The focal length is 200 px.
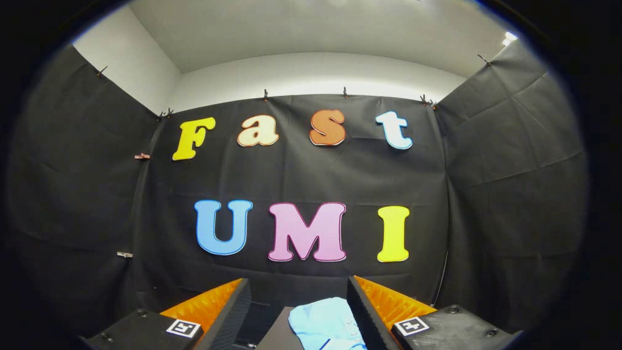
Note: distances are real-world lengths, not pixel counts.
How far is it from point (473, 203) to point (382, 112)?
84.0 centimetres

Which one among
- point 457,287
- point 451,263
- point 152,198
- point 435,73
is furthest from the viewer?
point 435,73

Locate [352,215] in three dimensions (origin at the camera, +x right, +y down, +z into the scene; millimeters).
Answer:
(196, 214, 916)

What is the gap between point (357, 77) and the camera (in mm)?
1819

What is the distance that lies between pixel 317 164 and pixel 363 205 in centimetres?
33.3

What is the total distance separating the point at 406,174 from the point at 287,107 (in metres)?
0.85

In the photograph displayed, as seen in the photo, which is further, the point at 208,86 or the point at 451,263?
the point at 208,86

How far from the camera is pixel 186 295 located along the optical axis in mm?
733

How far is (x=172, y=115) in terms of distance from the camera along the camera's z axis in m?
1.28

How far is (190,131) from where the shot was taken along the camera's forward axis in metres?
1.18

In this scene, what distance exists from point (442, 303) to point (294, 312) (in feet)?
2.73

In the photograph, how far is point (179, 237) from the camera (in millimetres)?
877

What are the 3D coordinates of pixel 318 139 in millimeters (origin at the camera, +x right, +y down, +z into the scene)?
(45, -226, 1104)

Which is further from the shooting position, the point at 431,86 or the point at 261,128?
the point at 431,86

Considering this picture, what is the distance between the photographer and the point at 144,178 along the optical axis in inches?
40.36

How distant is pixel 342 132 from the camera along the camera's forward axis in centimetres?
112.6

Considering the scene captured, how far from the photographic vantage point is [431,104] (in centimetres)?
128.8
